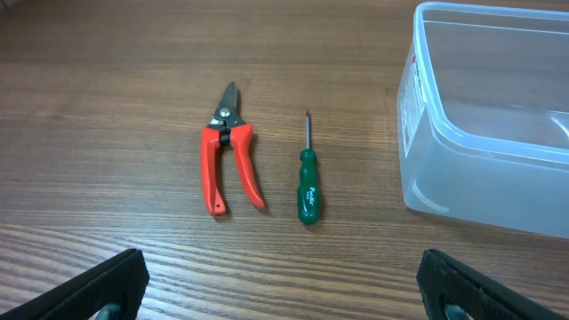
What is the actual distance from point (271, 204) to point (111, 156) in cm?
16.8

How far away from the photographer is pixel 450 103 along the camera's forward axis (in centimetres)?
32.7

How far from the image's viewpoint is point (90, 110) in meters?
0.326

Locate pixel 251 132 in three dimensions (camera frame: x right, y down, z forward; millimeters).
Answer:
(-34, -29, 286)

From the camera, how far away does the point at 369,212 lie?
24.2 cm

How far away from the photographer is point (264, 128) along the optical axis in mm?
306

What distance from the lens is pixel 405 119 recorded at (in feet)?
0.860

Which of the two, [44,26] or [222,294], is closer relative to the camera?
[222,294]

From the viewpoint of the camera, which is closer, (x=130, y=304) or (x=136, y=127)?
(x=130, y=304)

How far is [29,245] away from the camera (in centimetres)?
22.4

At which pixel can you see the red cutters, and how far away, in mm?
(243, 148), 265 mm

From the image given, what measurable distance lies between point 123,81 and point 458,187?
1.252 feet

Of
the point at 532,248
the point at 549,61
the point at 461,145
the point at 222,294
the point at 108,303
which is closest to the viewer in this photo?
the point at 108,303

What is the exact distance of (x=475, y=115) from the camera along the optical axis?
31.5 centimetres

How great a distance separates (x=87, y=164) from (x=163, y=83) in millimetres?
135

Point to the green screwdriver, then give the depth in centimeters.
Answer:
[308, 181], 24.0 centimeters

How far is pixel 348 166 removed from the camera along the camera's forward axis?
0.894 ft

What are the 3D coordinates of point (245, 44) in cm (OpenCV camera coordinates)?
(-5.7, -17.0, 41.8)

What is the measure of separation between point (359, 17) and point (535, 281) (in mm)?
423
